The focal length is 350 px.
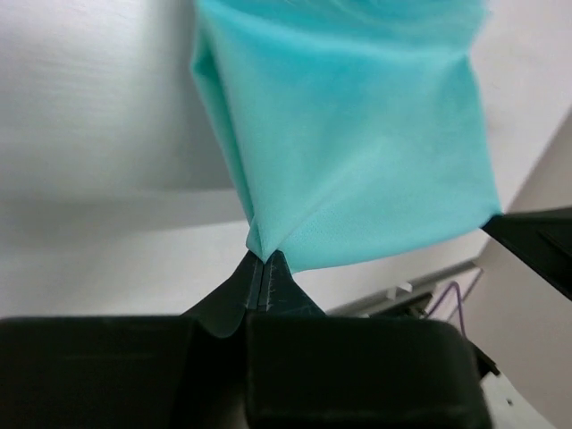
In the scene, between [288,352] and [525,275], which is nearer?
[288,352]

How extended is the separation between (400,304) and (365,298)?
4.79 inches

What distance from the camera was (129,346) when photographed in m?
0.032

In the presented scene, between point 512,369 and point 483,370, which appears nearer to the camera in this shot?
point 483,370

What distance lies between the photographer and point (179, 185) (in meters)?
0.214

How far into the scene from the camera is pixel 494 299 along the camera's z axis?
2.359 ft

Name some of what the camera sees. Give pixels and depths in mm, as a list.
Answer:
- cloth (349, 134): 233 mm

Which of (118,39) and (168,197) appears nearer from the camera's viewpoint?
(118,39)

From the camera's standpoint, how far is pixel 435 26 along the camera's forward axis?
26.9 centimetres

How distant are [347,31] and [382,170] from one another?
0.093 m

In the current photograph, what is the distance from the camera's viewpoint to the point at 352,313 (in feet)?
1.568

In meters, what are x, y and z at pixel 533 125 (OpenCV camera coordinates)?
(0.369, -0.134, 0.504)

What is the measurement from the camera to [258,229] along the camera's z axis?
0.149 metres

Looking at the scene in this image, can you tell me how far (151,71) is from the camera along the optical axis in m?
0.171

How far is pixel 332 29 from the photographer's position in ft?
0.710

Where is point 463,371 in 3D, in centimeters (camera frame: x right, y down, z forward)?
(1.6, 1.4, 3.1)

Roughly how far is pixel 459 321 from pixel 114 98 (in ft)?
2.748

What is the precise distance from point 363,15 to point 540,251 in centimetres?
21.9
